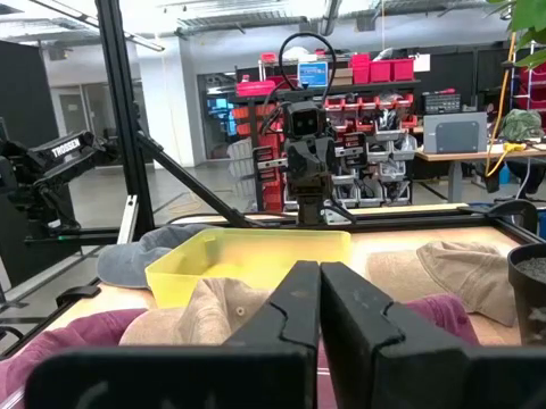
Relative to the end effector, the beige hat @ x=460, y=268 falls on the right.
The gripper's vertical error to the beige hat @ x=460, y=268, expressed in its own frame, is 7.3 inches down.
